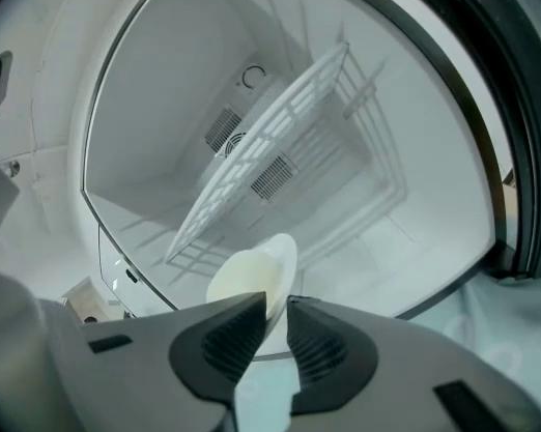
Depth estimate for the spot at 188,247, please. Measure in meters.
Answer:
0.27 meters
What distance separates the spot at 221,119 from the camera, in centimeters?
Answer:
28 centimeters
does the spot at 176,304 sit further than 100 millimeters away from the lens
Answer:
Yes
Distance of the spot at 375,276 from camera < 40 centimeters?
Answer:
Yes
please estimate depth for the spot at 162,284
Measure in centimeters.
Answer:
20 centimeters
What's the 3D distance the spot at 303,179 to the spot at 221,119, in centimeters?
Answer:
20 centimeters
